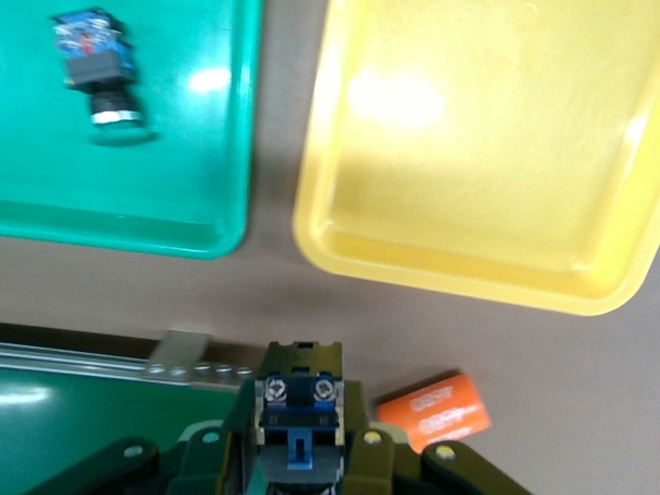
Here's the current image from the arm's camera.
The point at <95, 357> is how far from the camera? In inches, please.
Somewhere near 11.7 in.

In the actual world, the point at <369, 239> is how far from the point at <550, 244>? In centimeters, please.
Roughly 14.3 cm in a straight line.

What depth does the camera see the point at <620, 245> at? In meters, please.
Depth: 0.320 m.

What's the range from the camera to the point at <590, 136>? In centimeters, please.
30.9 cm.

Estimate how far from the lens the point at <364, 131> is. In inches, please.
12.0 in, roughly.

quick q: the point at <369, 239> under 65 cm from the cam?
yep

